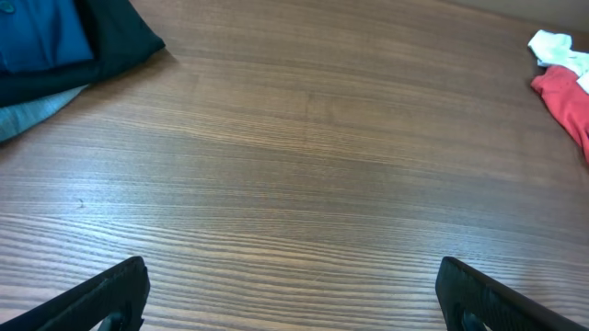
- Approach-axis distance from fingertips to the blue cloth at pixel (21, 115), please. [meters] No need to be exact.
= 0.26
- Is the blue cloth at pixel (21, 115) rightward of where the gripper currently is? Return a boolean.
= false
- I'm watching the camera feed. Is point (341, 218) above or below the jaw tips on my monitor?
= above
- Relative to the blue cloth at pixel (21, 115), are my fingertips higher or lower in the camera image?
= lower
